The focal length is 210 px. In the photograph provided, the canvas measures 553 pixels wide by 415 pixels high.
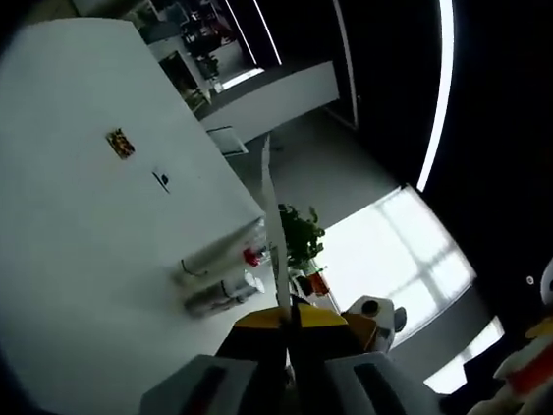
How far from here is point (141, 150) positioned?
37.8 centimetres

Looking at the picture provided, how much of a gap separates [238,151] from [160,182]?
1223 mm

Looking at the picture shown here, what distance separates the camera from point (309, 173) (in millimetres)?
3227

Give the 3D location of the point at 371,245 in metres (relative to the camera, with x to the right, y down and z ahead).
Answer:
(1.223, 0.486, 2.450)

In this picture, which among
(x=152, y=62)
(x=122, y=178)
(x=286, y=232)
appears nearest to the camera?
(x=122, y=178)

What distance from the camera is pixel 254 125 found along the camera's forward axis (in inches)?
118.86

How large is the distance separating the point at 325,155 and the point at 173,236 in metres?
3.264

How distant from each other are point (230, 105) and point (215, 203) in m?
2.401

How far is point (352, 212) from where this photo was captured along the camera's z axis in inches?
107.46

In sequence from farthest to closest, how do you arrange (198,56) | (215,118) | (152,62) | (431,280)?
(198,56) > (215,118) > (431,280) > (152,62)

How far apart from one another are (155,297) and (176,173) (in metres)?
0.361

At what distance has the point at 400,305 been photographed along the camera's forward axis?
1950mm

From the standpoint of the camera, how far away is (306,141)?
3605mm

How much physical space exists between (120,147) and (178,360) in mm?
371

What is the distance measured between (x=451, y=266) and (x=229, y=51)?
673.7 cm

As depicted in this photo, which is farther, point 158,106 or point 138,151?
point 158,106

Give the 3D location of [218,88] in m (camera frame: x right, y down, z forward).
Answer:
(-1.538, -3.096, 4.631)

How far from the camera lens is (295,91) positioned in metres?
2.794

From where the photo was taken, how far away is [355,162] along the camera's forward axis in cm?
312.1

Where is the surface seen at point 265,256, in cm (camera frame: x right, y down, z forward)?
(-1.9, 8.3, 35.0)

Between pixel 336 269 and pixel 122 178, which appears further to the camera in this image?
pixel 336 269

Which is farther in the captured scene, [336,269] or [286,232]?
[336,269]

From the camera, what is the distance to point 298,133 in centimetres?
376.1
